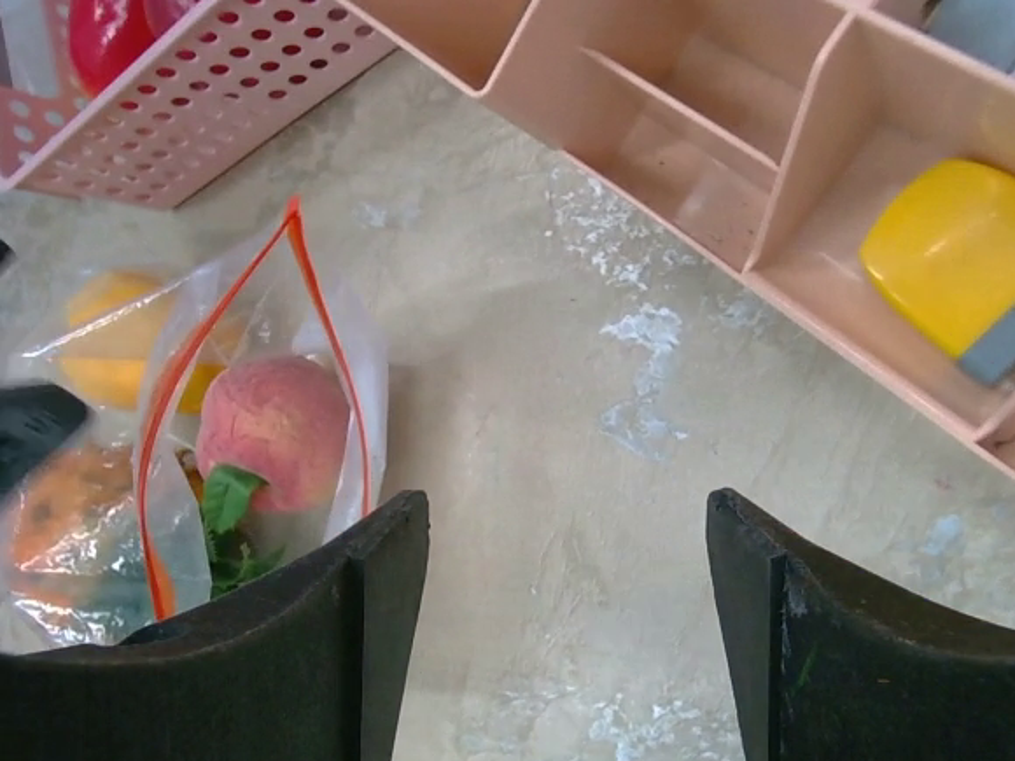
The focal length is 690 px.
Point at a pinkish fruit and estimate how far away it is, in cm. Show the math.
Pixel: (273, 411)
Endpoints: (262, 510), (283, 357)
Span in the image = √((283 - 262)² + (510 - 357)²) = 154 px
Real span ≈ 6.9 cm
Distance from the camera = focal length × real span / span in the image = 690 × 6.9 / 154 = 30.9 cm
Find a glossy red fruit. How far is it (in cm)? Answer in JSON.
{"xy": [111, 34], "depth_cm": 32.0}
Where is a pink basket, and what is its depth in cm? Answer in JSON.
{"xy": [242, 65], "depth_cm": 30.3}
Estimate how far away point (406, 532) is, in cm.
12.9
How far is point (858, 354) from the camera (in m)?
0.193
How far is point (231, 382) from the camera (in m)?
0.289
